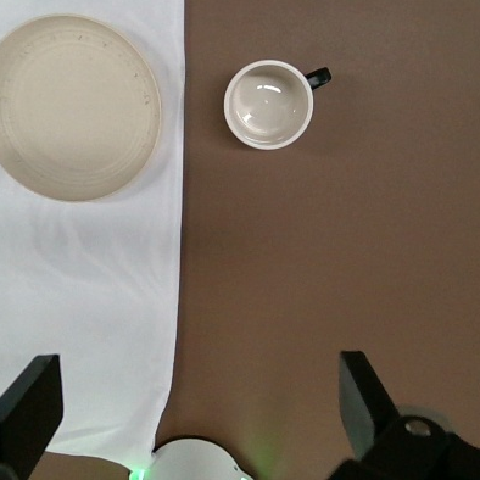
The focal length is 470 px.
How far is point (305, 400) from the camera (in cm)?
67.5
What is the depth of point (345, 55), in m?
0.572
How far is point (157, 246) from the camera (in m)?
0.629
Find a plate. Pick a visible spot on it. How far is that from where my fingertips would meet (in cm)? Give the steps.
Where the fingertips would meet: pixel (201, 361), depth ≈ 16.4 cm
Plate: pixel (71, 101), depth ≈ 59.2 cm
Ahead = object depth - fingertip depth = 59.2 - 16.4 = 42.8 cm
Right of the fingertips ≈ -19.2 cm
Down from the fingertips ≈ -17.0 cm
Distance = √(ahead² + right² + down²) = √(42.8² + (-19.2)² + (-17.0)²) = 49.9 cm
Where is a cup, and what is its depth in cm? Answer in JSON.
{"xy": [268, 99], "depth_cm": 58.2}
